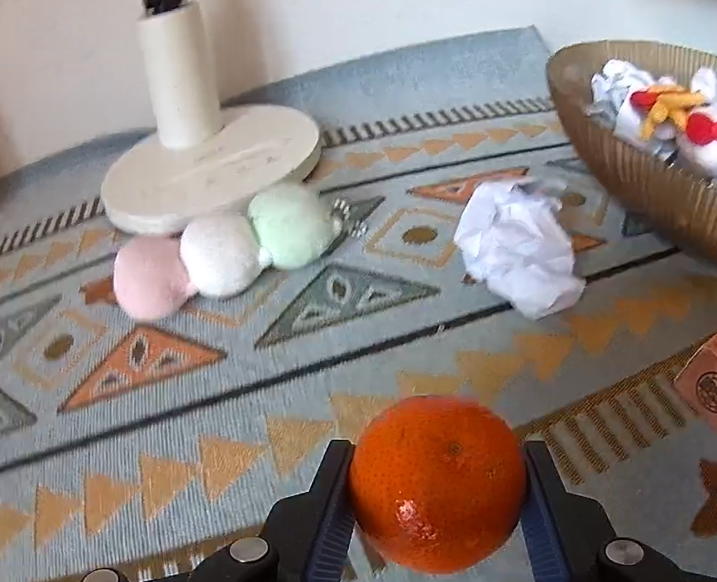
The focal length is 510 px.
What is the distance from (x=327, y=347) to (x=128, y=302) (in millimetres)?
98

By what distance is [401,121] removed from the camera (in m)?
0.378

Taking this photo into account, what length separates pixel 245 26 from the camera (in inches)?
14.79

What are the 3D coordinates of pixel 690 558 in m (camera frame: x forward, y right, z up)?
(0.124, 0.108, -0.089)

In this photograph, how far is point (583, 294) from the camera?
0.728ft

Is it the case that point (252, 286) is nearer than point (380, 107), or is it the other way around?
point (252, 286)

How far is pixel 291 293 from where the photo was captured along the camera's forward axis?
0.241m

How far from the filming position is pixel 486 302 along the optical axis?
22.4 cm

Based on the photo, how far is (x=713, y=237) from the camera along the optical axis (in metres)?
0.177

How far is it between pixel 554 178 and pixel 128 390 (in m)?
0.271

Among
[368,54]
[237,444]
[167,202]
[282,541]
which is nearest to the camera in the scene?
[282,541]

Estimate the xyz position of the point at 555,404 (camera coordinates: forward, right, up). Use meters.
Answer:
(0.180, 0.074, -0.043)

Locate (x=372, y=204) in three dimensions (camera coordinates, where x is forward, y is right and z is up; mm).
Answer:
(292, 8, 50)

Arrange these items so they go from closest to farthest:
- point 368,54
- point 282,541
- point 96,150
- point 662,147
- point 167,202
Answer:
point 282,541
point 662,147
point 167,202
point 96,150
point 368,54

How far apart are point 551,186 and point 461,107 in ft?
0.447

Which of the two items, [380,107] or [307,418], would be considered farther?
[380,107]

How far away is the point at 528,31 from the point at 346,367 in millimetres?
408

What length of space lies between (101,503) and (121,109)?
33.6cm

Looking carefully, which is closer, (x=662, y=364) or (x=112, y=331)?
(x=662, y=364)

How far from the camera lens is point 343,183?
1.028ft

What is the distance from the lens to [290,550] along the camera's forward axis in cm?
7.8

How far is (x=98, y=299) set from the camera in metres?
0.254

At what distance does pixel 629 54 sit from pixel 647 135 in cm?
15.1
